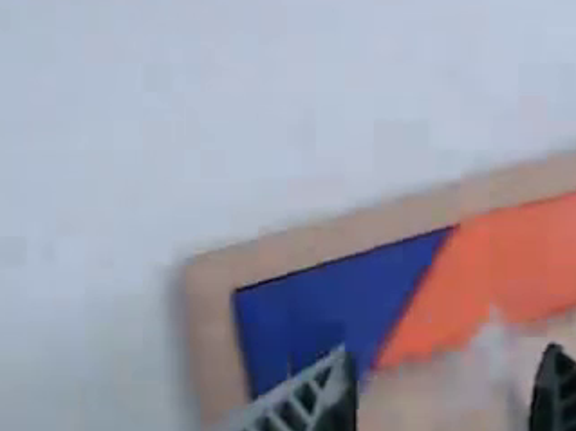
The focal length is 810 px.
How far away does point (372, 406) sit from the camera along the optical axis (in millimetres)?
178

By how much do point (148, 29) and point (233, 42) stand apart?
0.070 ft

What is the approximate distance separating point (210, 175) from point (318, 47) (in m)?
0.041

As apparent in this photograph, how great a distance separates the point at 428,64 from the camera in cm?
19.7

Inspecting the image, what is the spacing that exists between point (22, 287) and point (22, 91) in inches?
1.92

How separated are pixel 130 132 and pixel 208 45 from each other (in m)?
0.028

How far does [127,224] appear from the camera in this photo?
0.652ft

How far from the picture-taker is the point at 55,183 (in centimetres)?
20.4

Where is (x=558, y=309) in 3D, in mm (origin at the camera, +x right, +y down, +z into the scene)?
(61, 21, 178)

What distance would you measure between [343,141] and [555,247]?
0.056 m

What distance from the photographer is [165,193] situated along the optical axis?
19.9 centimetres

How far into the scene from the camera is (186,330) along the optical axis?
0.190m

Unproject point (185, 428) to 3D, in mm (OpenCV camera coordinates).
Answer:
(-23, 47, 185)

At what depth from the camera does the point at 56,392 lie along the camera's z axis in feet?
0.626

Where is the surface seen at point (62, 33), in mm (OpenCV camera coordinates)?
(-55, -45, 214)

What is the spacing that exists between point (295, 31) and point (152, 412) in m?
0.096

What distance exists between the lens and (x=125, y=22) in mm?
212

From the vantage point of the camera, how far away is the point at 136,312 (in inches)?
7.59
